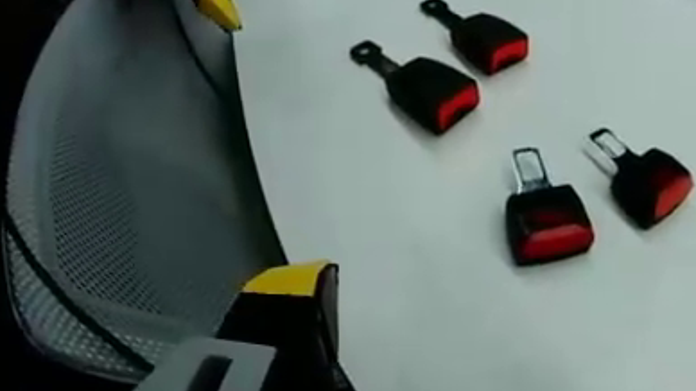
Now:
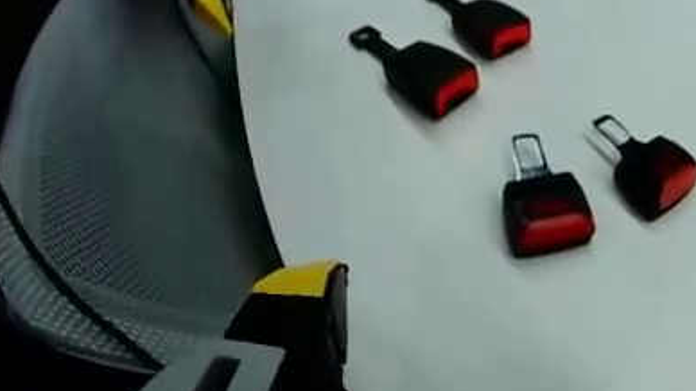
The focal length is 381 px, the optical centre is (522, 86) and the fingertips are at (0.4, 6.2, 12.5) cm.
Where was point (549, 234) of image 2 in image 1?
[550, 243]
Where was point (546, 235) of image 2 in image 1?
[547, 245]
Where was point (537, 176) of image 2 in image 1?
[538, 189]
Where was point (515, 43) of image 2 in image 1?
[513, 59]
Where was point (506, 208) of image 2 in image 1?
[509, 220]
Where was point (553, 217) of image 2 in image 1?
[554, 228]
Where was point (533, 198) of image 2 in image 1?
[535, 210]
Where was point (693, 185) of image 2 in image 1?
[687, 195]
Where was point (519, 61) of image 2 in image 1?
[517, 76]
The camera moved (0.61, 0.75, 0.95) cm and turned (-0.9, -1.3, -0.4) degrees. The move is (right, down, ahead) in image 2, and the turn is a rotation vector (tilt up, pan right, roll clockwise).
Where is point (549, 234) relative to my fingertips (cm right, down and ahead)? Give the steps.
In image 1: (550, 243)
Lens distortion: small
Corrected for the turn = (550, 243) rotated by (0.9, 1.3, 0.4) degrees = (557, 237)
Disparity in x = 557 - 549 = 8 px, too small to triangulate
Depth ≈ 21.2 cm
Right of the camera ≈ 1.6 cm
Down from the camera ≈ 8.7 cm
From the fingertips = (right, down, depth) - fingertips = (1.6, 8.7, 21.2) - (0.4, 6.2, 12.5) = (1.2, 2.5, 8.7) cm
Between the fingers? no
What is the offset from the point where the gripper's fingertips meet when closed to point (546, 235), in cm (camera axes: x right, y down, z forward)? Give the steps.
In image 1: (547, 245)
Lens distortion: small
Corrected for the turn = (547, 245) rotated by (0.9, 1.3, 0.4) degrees = (554, 238)
Disparity in x = 554 - 546 = 8 px, too small to triangulate
Depth ≈ 21.1 cm
Right of the camera ≈ 1.4 cm
Down from the camera ≈ 8.8 cm
From the fingertips = (right, down, depth) - fingertips = (1.4, 8.8, 21.1) - (0.4, 6.2, 12.5) = (1.0, 2.6, 8.6) cm
Between the fingers? no
